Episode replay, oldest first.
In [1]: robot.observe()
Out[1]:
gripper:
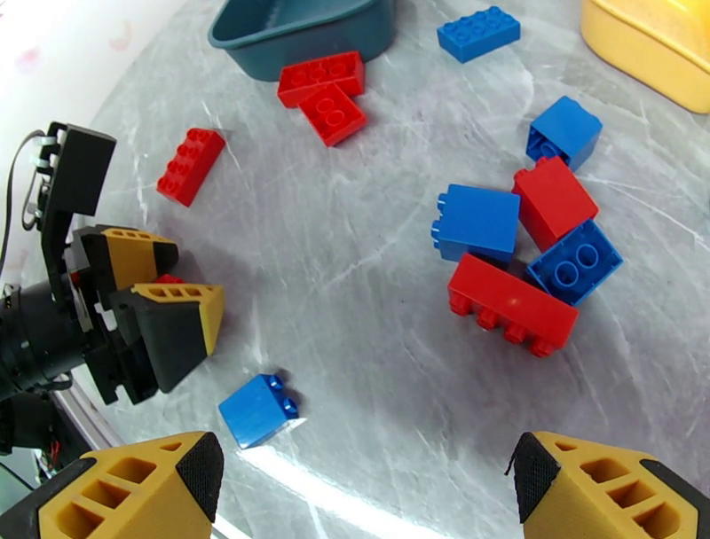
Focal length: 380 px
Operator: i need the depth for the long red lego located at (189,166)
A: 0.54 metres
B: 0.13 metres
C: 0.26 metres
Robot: C
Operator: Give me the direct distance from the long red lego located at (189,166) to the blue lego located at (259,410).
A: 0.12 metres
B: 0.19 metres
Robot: B
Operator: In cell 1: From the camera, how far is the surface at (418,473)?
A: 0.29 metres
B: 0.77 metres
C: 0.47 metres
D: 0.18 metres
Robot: D
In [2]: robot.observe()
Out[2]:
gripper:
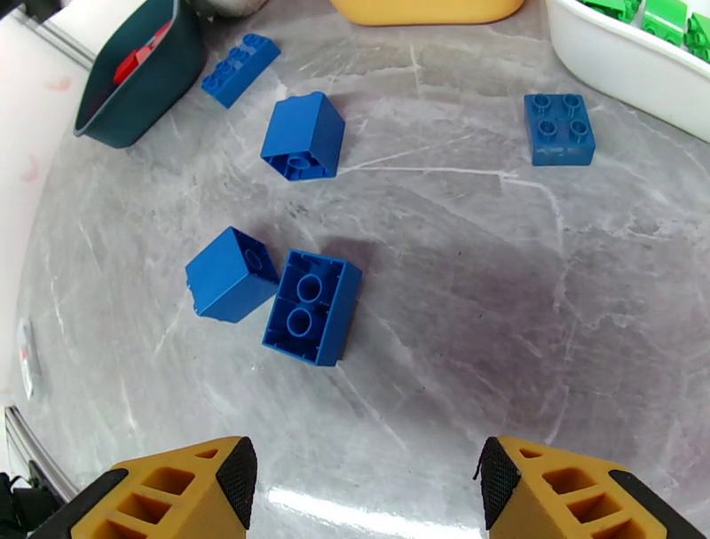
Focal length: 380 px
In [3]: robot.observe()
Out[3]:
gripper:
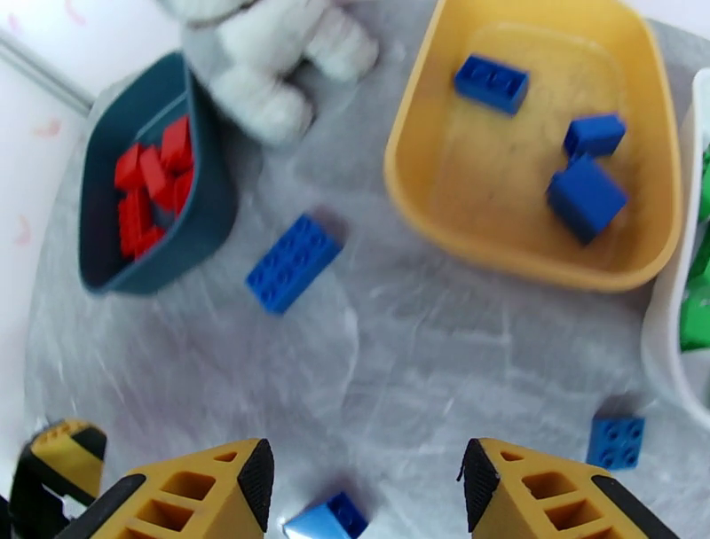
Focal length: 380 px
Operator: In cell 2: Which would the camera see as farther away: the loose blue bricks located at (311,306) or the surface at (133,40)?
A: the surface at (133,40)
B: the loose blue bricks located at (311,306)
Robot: A
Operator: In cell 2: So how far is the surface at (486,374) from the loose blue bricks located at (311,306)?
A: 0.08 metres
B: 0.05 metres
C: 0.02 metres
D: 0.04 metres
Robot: A
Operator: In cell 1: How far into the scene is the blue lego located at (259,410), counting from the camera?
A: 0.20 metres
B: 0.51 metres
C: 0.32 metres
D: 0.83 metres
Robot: A
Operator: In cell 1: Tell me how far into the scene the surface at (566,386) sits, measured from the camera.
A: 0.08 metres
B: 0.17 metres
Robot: B
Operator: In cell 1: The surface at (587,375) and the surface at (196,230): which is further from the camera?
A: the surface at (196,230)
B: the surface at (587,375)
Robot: A
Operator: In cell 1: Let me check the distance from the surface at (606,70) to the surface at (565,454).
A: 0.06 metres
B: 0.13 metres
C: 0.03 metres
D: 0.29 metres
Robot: D
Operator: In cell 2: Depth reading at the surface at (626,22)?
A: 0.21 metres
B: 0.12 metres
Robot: B
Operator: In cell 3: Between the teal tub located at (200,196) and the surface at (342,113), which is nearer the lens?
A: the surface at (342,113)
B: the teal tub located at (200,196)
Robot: B
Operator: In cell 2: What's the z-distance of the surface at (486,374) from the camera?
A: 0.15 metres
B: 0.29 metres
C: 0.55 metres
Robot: A
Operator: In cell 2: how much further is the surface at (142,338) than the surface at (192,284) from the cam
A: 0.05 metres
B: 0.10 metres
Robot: A
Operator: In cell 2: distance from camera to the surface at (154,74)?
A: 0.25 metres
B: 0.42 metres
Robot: A
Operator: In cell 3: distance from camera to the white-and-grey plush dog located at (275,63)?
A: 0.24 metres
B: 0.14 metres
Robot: A
